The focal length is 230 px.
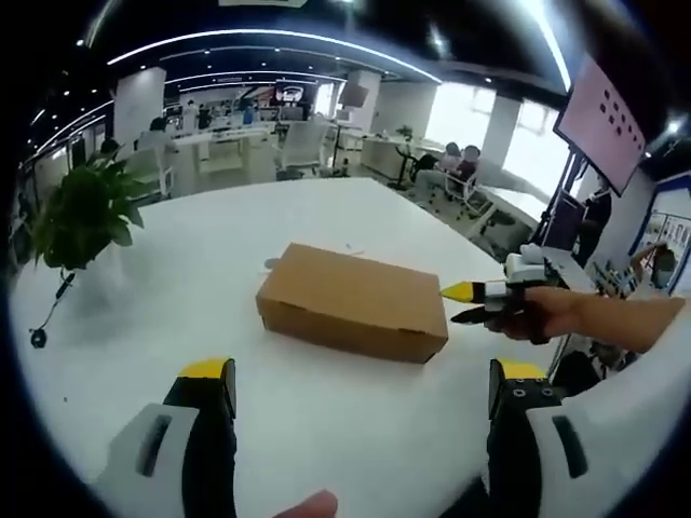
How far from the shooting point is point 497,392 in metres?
0.082

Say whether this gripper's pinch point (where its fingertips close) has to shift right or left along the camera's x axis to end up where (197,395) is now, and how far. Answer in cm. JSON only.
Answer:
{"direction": "left", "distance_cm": 6.2}

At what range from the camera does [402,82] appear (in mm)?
5032

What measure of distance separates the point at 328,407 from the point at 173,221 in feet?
2.417

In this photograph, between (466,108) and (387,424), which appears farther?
(466,108)

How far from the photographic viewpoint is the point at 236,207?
701mm

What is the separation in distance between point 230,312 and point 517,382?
1.435ft

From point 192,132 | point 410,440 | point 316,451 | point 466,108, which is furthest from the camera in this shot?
point 466,108

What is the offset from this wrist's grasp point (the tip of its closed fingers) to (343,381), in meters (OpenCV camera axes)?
(-0.021, 0.136, 0.194)

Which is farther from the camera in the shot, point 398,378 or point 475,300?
point 398,378

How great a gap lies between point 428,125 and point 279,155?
4.640 meters

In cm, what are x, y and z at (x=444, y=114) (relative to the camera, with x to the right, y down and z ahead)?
(218.6, -375.1, 462.5)

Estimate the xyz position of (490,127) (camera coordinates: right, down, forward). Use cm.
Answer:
(303.4, -307.5, 389.9)

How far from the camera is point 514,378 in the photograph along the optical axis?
81mm

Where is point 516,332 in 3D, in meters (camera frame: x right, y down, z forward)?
(0.251, 0.113, 0.284)

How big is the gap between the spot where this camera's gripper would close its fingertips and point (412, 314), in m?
0.232

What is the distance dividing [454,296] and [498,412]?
26.0 centimetres

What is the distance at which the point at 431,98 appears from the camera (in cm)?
467.1

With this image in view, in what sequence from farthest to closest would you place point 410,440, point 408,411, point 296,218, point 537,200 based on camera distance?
point 537,200 → point 296,218 → point 408,411 → point 410,440

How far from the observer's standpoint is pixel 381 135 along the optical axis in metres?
3.814

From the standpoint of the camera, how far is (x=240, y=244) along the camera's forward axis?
541 millimetres

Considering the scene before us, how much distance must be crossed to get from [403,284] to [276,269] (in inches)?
8.63

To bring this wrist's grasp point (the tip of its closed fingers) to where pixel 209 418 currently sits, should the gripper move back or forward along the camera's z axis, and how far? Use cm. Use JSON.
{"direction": "back", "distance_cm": 7.3}

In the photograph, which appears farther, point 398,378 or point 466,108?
point 466,108

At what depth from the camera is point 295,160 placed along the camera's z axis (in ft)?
7.273

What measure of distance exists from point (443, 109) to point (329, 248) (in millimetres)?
6019

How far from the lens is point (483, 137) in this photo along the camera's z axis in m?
4.114
